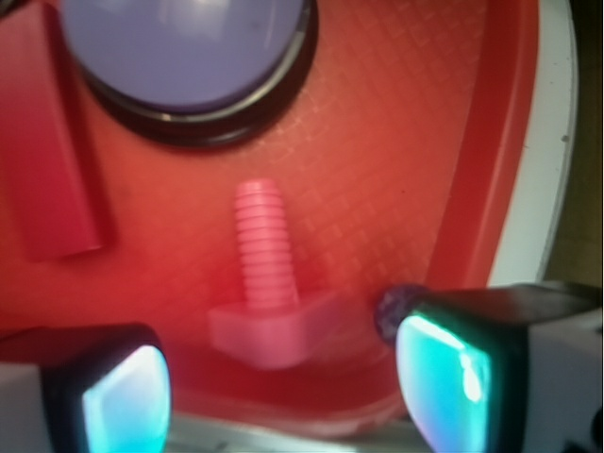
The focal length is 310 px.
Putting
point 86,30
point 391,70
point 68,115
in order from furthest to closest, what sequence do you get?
point 391,70, point 68,115, point 86,30

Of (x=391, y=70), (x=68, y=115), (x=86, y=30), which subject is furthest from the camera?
(x=391, y=70)

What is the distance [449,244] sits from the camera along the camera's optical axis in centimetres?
12.9

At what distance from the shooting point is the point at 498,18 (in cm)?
12.0

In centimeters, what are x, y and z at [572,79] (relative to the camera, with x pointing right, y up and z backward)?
(14.0, 7.4, -13.4)

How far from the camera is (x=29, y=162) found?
0.100 m

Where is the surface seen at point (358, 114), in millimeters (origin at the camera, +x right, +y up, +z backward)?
(28, 46, -123)

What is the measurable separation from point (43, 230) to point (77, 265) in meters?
0.020

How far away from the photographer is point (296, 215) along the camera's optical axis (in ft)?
0.409

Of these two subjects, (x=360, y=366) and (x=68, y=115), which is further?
(x=360, y=366)

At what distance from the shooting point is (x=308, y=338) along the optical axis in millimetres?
91

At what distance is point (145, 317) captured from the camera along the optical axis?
0.123 m

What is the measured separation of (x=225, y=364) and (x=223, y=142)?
9.0 cm

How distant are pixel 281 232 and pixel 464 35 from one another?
0.116 meters

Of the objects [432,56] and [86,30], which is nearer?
[86,30]

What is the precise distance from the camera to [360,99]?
12.2 cm

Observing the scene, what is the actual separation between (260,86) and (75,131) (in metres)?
0.068

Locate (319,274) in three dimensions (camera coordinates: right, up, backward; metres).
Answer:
(0.013, -0.018, -0.128)

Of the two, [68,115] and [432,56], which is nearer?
[68,115]

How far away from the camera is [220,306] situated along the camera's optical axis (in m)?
0.123

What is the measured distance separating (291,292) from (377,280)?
0.151 ft

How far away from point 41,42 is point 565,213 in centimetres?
22.8

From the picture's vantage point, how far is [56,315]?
0.391ft
